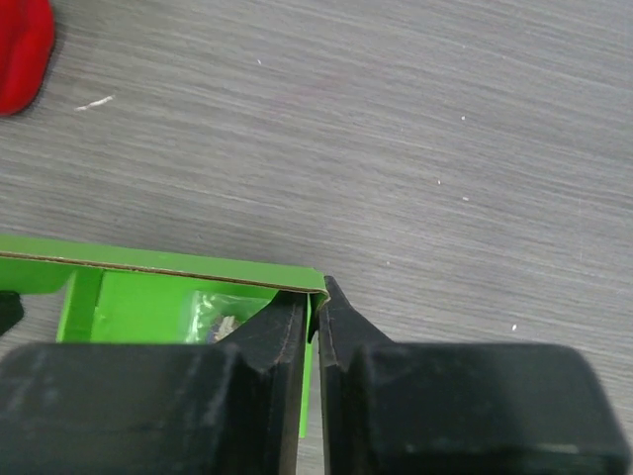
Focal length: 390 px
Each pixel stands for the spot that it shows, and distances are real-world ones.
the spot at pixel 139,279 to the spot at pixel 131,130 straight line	10 cm
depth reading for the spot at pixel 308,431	22 cm
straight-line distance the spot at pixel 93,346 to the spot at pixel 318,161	23 cm
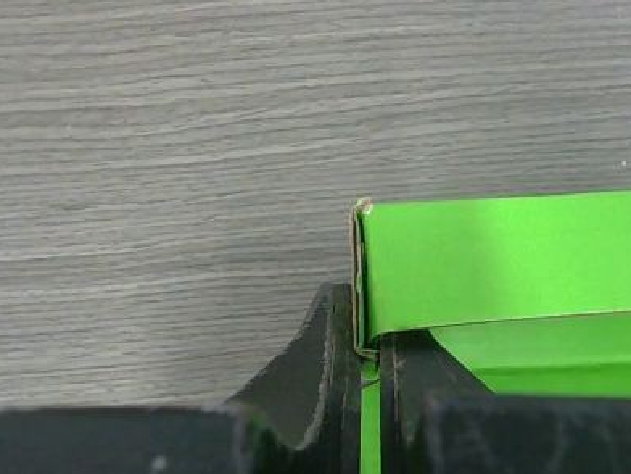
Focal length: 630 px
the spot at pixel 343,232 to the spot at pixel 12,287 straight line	10 cm
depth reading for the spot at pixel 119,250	19 cm
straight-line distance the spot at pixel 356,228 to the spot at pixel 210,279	9 cm
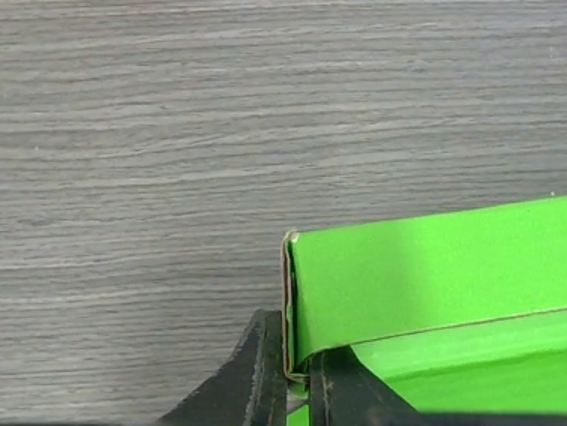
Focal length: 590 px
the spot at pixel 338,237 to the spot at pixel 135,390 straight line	10 cm
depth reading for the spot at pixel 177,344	18 cm
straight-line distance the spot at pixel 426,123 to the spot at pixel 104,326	12 cm
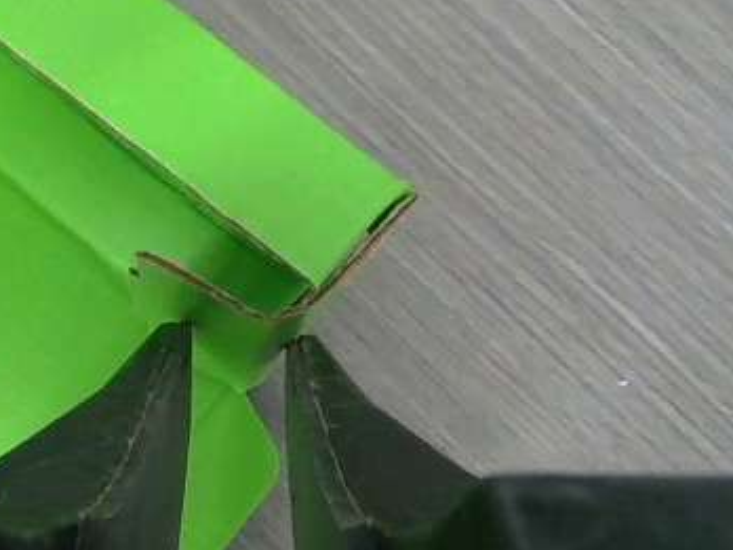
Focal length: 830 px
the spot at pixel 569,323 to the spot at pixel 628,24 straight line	8 cm
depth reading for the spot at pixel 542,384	21 cm
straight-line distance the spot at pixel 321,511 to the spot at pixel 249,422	12 cm
